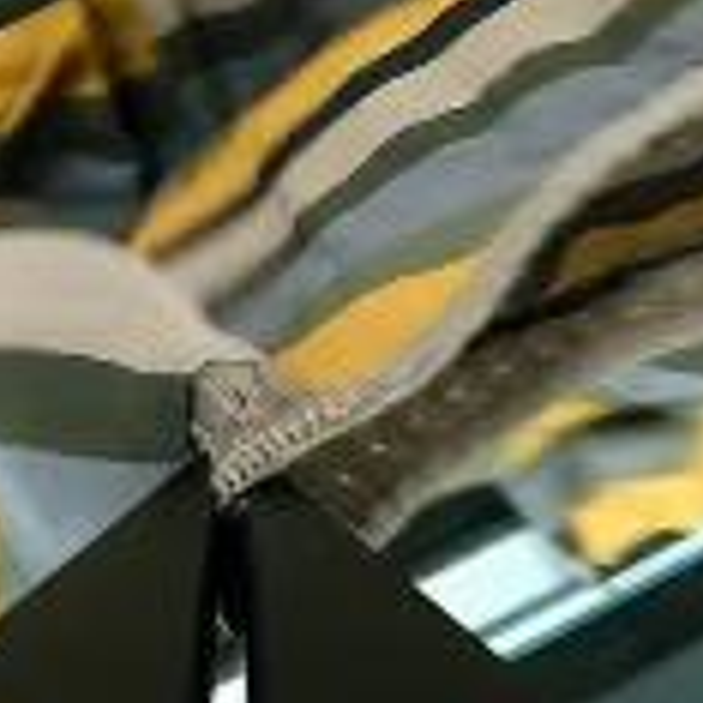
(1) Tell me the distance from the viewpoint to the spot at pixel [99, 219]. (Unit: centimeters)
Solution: About 38.0 cm
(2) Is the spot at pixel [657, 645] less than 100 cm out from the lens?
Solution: Yes
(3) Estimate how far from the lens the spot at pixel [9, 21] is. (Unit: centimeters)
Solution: About 36.1 cm
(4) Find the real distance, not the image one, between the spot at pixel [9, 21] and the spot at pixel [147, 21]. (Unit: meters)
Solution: About 0.038 m
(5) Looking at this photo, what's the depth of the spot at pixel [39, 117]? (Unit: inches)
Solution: About 14.6 in
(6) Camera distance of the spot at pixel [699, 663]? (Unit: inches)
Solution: About 20.7 in
